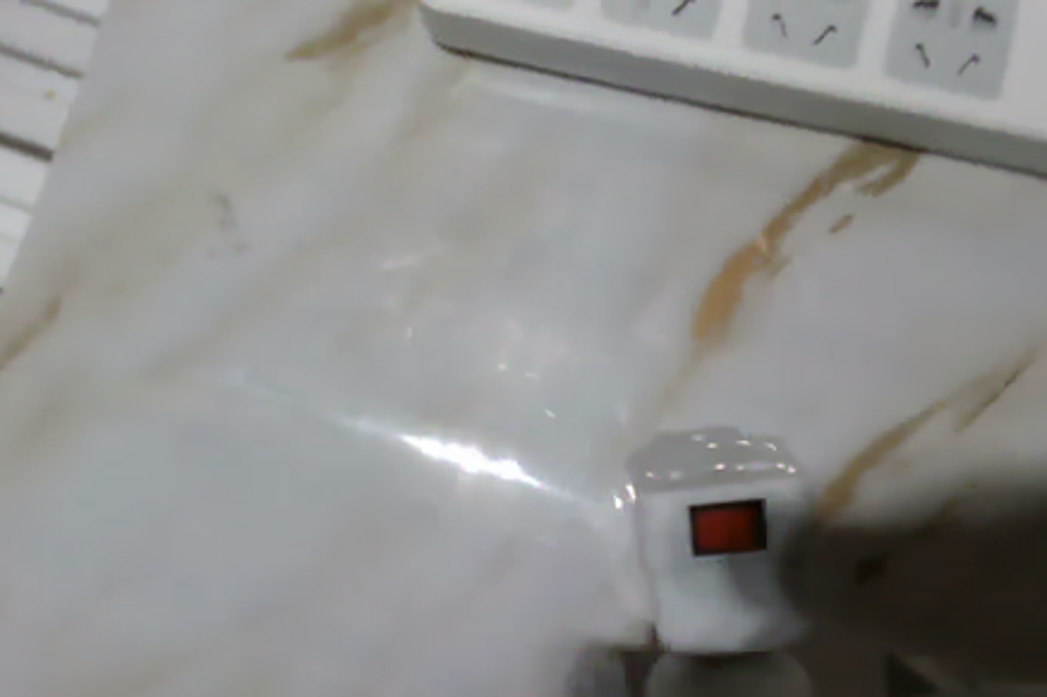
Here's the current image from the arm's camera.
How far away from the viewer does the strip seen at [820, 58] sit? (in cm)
31
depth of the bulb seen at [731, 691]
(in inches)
11
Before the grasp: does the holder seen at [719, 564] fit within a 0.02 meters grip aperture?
no
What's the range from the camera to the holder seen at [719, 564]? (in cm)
27
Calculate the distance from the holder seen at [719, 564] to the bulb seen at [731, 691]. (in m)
0.04
